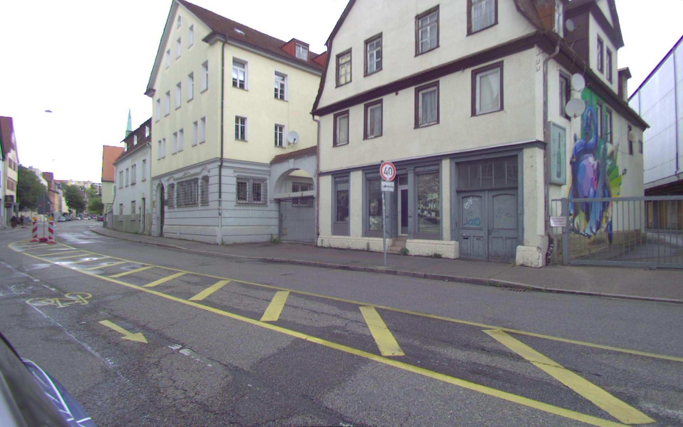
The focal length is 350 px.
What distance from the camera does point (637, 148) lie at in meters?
19.8

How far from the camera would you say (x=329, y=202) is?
1710 cm

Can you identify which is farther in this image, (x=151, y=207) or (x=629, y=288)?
(x=151, y=207)

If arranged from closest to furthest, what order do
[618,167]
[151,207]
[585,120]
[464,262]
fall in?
1. [464,262]
2. [585,120]
3. [618,167]
4. [151,207]

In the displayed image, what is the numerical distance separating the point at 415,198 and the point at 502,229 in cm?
344

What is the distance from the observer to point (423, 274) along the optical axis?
9.60 m

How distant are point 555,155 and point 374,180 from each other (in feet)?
22.3

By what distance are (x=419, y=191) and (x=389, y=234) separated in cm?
212

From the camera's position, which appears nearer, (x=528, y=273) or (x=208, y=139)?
(x=528, y=273)

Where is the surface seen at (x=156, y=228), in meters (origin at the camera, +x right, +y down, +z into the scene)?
(-13.58, 1.22, 26.84)

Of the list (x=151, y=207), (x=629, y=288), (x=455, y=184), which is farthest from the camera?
(x=151, y=207)

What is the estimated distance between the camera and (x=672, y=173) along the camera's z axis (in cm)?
3242

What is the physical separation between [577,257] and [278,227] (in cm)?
1478

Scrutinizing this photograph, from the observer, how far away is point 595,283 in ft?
26.8

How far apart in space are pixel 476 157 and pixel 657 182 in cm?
3706

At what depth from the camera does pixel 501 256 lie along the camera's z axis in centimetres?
1147

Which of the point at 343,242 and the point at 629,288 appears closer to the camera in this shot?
the point at 629,288

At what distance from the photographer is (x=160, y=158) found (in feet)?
84.3

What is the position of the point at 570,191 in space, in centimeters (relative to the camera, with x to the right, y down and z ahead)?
(811, -68, 1228)

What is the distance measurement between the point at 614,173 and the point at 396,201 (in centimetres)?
1038

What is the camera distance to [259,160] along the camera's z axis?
67.2 ft

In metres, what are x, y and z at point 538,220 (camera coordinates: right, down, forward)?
(5.96, 0.24, 10.47)

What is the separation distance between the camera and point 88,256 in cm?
1439
